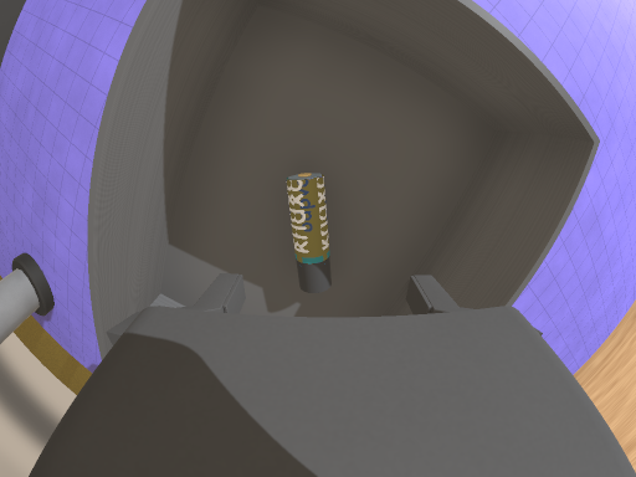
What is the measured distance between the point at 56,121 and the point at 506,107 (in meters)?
0.334

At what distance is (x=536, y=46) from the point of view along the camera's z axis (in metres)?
0.108

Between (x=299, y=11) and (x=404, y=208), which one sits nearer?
(x=299, y=11)

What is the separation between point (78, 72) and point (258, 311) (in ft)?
0.839

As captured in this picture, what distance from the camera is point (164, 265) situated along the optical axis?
0.179m

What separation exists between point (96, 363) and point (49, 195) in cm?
25.1

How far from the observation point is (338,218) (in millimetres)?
162

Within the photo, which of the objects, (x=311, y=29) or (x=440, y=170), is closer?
(x=311, y=29)

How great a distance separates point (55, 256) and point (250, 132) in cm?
27.0

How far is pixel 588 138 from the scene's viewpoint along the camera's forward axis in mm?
61

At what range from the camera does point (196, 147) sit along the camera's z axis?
0.146 metres

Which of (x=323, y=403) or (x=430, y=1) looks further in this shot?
(x=430, y=1)

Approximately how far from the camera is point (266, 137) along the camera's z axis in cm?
14.4

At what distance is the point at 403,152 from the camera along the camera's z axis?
0.475ft

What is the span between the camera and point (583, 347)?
0.754 feet

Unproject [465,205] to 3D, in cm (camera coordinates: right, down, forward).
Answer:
(9.2, -2.1, 14.6)

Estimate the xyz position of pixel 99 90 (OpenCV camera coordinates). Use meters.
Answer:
(-0.167, -0.114, 0.128)
